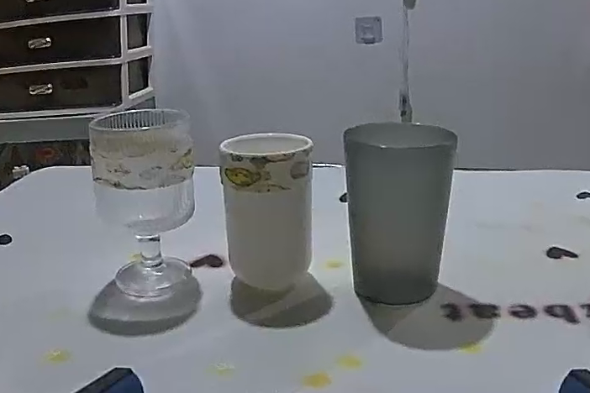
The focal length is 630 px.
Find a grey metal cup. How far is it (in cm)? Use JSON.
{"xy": [401, 166], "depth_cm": 38.4}
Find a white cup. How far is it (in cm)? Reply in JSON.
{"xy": [266, 170], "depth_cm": 39.4}
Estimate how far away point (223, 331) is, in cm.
38.3
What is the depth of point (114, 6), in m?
1.029
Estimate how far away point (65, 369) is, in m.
0.336
